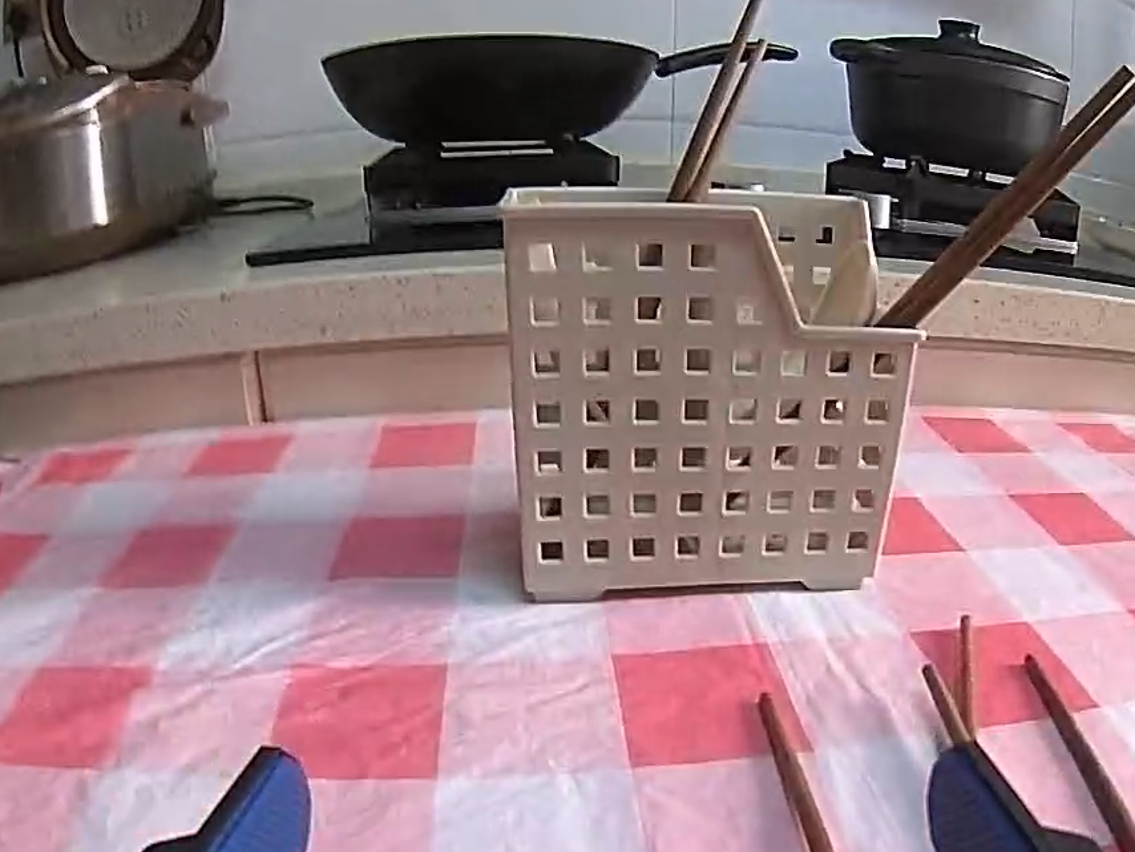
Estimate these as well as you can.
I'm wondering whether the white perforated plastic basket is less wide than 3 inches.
no
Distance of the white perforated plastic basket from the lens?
11.2 inches
